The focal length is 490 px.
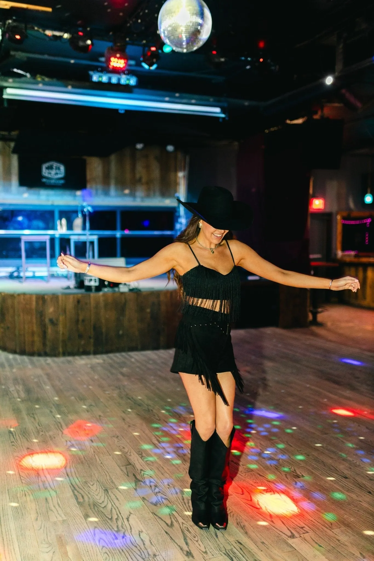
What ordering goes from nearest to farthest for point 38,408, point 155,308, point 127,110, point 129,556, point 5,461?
point 129,556, point 5,461, point 38,408, point 155,308, point 127,110

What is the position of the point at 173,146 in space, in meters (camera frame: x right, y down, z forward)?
(-0.27, -2.64, 9.76)

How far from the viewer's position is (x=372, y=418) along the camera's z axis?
3.76 meters

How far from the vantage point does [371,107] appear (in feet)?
22.9

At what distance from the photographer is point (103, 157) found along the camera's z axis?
9141 mm

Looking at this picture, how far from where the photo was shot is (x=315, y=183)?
10414 millimetres

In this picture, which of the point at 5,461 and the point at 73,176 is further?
the point at 73,176

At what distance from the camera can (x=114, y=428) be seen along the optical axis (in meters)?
3.59

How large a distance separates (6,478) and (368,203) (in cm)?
985

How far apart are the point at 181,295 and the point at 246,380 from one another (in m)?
2.64

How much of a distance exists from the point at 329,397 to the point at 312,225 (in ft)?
22.2

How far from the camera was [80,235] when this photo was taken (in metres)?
9.35

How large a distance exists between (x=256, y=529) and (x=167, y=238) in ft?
27.2

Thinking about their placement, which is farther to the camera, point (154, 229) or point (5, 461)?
point (154, 229)

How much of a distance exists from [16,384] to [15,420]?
1.03 m

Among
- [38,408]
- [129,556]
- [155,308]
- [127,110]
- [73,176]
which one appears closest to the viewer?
[129,556]

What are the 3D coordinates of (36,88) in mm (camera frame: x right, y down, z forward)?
(-2033, -2594, 6672)

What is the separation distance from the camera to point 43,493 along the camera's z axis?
2637 millimetres

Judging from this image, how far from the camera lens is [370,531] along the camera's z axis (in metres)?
2.29

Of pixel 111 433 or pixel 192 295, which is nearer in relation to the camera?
pixel 192 295

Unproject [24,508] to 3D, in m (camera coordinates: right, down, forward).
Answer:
(-0.82, 1.15, 2.48)

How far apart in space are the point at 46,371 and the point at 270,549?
360 cm

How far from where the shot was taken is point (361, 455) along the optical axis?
312 centimetres
